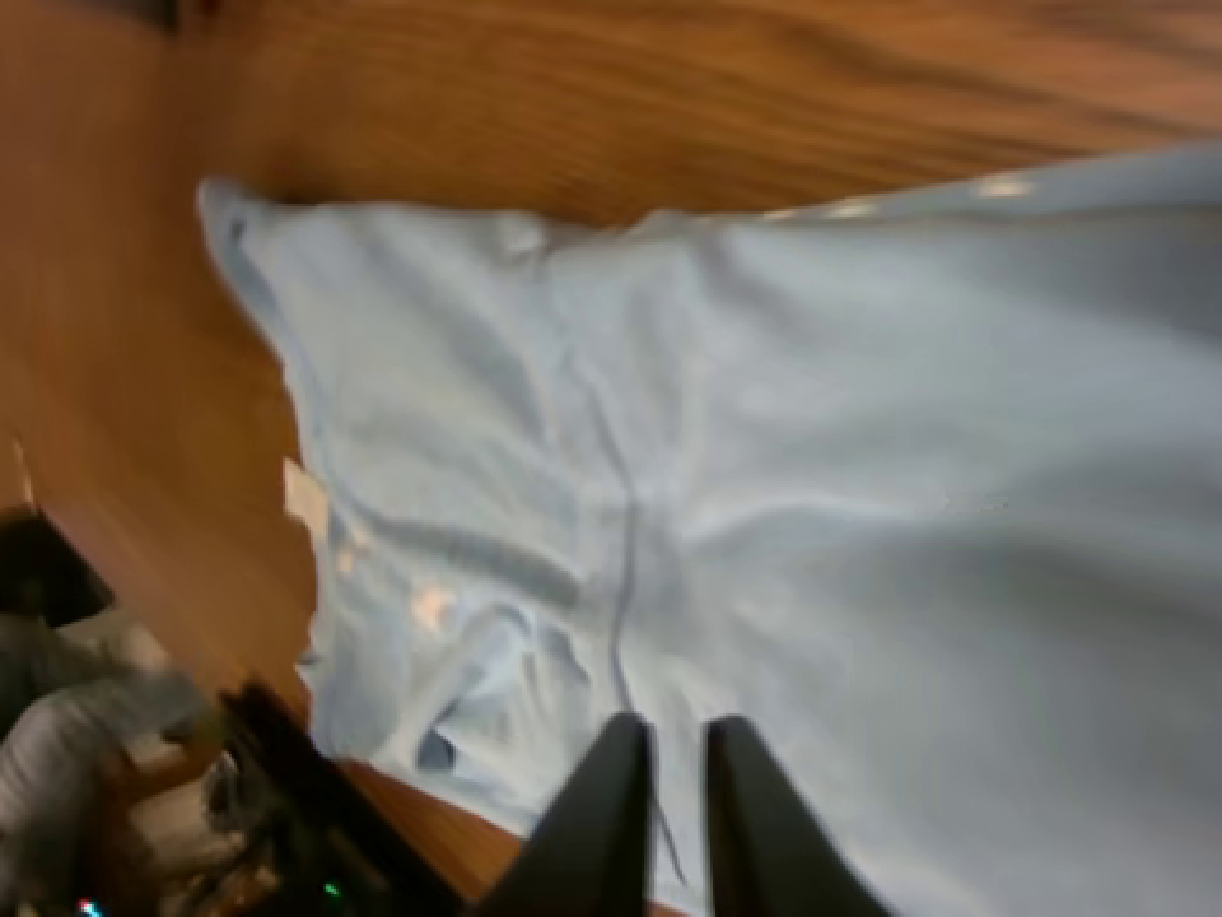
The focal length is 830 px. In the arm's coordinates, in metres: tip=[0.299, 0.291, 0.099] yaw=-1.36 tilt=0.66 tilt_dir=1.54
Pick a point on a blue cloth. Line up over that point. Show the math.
Blue cloth: pixel (973, 475)
Where the gripper would land: (980, 509)
Gap right in the picture ≈ -0.002 m
Gap up in the picture ≈ 0.008 m
Picture right, in the arm's axes = (cos(yaw), sin(yaw)) = (cos(-1.36), sin(-1.36)) = (0.209, -0.978)
Picture up, in the arm's axes = (-sin(yaw), cos(yaw)) = (0.978, 0.209)
Move = gap right × picture right + gap up × picture up = -0.002 × (0.209, -0.978) + 0.008 × (0.978, 0.209) = (0.007, 0.004) m
New position = tip + move = (0.299, 0.291) + (0.007, 0.004) = (0.306, 0.295) m
Distance to move = √(0.007² + 0.004²) = 0.008 m
Lined up before moving (within 0.02 m)? 0.008 < 0.02, so yes
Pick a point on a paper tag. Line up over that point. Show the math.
Paper tag: pixel (306, 495)
Where the gripper would land: (980, 509)
Gap right in the picture ≈ -0.297 m
Gap up in the picture ≈ -0.062 m
Picture right, in the arm's axes = (cos(yaw), sin(yaw)) = (cos(-1.36), sin(-1.36)) = (0.209, -0.978)
Picture up, in the arm's axes = (-sin(yaw), cos(yaw)) = (0.978, 0.209)
Move = gap right × picture right + gap up × picture up = -0.297 × (0.209, -0.978) + (-0.062) × (0.978, 0.209) = (-0.123, 0.278) m
New position = tip + move = (0.299, 0.291) + (-0.123, 0.278) = (0.176, 0.569) m
Distance to move = √((-0.123)² + 0.278²) = 0.304 m
Lined up before moving (within 0.02 m)? 0.304 ≥ 0.02, so no
